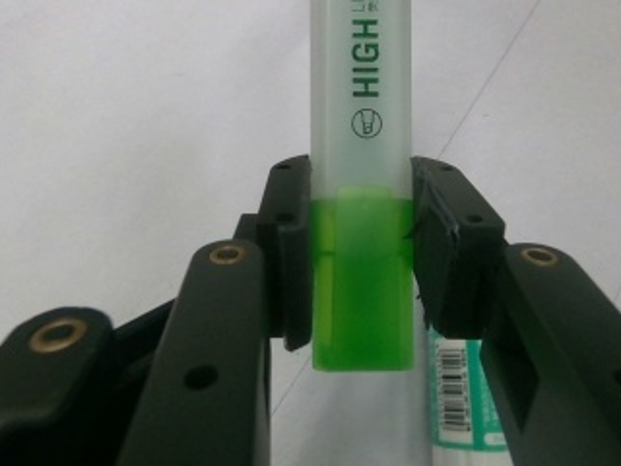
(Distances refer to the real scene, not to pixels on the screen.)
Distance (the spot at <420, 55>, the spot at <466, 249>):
6.4 inches
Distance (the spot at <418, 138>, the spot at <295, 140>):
2.2 inches
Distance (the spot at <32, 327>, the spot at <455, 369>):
4.7 inches
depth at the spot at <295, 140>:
7.7 inches
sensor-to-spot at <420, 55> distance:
8.2 inches
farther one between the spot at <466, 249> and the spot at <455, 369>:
the spot at <455, 369>
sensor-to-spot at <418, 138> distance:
7.6 inches
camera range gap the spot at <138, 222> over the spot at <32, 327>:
4.8 inches
